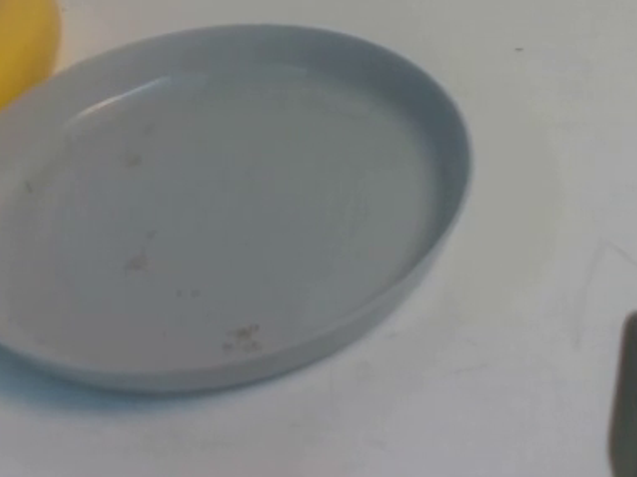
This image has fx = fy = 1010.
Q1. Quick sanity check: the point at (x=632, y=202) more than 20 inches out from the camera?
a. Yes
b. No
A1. b

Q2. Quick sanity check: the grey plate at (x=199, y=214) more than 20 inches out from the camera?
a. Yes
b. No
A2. b

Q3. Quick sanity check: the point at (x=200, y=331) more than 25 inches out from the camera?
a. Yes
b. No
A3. b

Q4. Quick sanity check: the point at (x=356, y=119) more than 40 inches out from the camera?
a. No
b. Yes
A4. a

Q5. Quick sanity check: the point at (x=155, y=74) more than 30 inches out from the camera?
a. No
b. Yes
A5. a

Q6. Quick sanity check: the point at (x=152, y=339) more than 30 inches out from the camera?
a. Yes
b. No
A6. b

